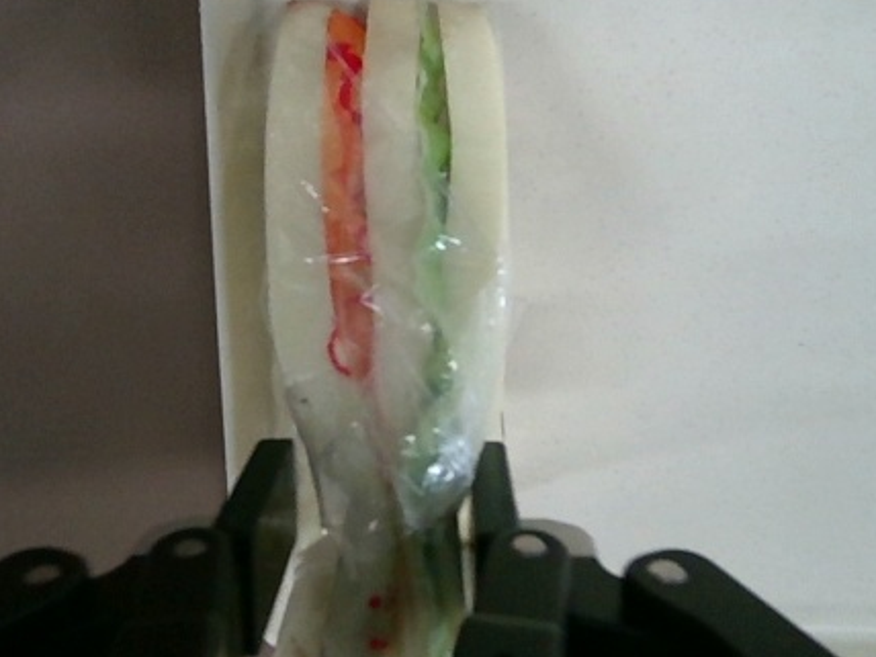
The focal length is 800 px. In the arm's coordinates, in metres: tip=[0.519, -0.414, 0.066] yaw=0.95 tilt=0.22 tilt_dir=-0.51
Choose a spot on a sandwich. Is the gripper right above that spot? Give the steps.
Sandwich: pixel (381, 279)
Spot straight below the gripper: (384, 479)
Error right in the picture: about 0.001 m
Error up in the picture: about 0.050 m
Picture right, in the arm's axes = (cos(yaw), sin(yaw)) = (cos(0.95), sin(0.95)) = (0.582, 0.813)
Picture up, in the arm's axes = (-sin(yaw), cos(yaw)) = (-0.813, 0.582)
Move = error right * picture right + error up * picture up = 0.001 * (0.582, 0.813) + 0.050 * (-0.813, 0.582) = (-0.040, 0.030) m
Goal = tip + move = (0.519, -0.414) + (-0.040, 0.030) = (0.479, -0.384) m
Length of the move = sqrt((-0.040)^2 + 0.030^2) = 0.050 m
Lined up (within 0.02 m)? 0.050 >= 0.02, so no
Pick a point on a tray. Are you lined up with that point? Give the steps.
Tray: pixel (766, 134)
Spot straight below the gripper: (384, 479)
Error right in the picture: about 0.097 m
Error up in the picture: about 0.055 m
Picture right, in the arm's axes = (cos(yaw), sin(yaw)) = (cos(0.95), sin(0.95)) = (0.582, 0.813)
Picture up, in the arm's axes = (-sin(yaw), cos(yaw)) = (-0.813, 0.582)
Move = error right * picture right + error up * picture up = 0.097 * (0.582, 0.813) + 0.055 * (-0.813, 0.582) = (0.012, 0.111) m
Goal = tip + move = (0.519, -0.414) + (0.012, 0.111) = (0.531, -0.303) m
Length of the move = sqrt(0.012^2 + 0.111^2) = 0.112 m
Lined up (within 0.02 m)? 0.112 >= 0.02, so no
